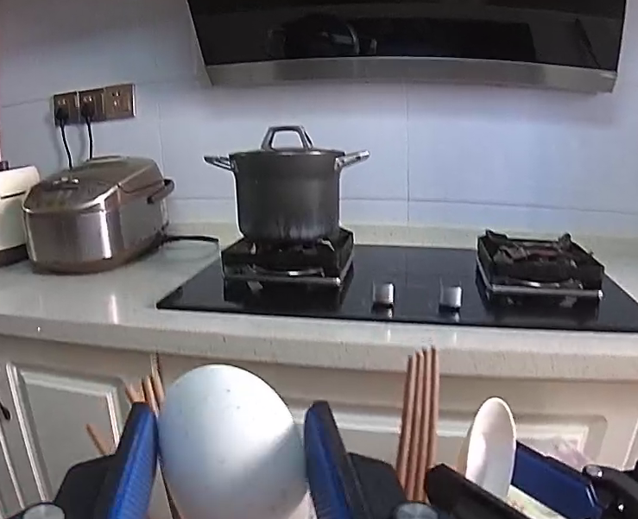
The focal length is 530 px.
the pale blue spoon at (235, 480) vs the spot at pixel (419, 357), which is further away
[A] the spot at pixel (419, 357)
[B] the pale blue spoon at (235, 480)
[A] the spot at pixel (419, 357)
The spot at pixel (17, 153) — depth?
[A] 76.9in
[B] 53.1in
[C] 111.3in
[B] 53.1in
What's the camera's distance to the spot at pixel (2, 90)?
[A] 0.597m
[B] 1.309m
[B] 1.309m
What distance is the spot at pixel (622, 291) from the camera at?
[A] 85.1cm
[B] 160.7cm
[A] 85.1cm
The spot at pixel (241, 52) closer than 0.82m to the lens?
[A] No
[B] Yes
[A] No
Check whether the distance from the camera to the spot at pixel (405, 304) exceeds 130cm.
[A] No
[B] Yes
[A] No
